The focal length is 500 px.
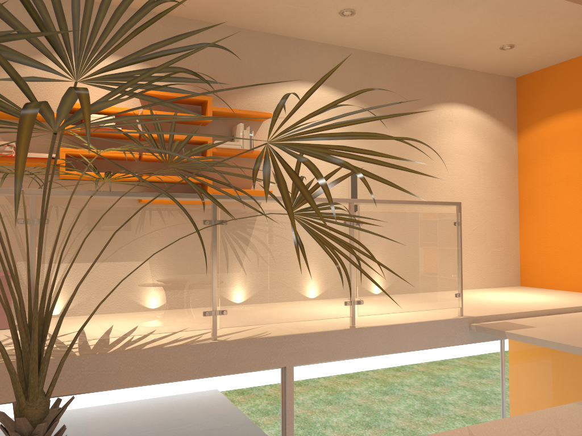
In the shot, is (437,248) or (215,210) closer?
(215,210)

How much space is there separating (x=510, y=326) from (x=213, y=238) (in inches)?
91.7

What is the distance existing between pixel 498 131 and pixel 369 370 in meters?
3.89

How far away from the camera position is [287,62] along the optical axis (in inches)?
195

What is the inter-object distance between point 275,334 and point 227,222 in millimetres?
797

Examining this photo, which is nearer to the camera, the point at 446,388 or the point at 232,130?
the point at 446,388

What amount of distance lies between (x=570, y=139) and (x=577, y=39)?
1.11 m

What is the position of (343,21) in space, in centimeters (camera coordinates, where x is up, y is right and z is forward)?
(180, 48, 462)

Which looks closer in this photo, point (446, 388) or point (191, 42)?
point (446, 388)

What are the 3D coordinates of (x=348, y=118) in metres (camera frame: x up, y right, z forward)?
(1.03, 0.60, 5.23)

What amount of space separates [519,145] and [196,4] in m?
4.24

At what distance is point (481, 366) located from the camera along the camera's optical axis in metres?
4.01

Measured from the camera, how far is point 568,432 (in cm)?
252

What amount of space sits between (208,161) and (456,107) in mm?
3913

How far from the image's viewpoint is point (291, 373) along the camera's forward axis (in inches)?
128

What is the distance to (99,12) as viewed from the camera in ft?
5.48

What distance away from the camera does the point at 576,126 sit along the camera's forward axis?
220 inches

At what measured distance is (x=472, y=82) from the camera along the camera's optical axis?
5.99 metres

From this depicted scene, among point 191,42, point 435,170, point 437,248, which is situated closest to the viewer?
point 437,248

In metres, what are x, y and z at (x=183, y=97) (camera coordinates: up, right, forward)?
(0.31, -0.27, 1.28)

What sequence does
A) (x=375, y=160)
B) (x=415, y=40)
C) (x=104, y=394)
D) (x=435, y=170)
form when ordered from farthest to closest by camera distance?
(x=435, y=170) → (x=415, y=40) → (x=104, y=394) → (x=375, y=160)

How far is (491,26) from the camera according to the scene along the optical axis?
476cm

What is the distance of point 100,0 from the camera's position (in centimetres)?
418
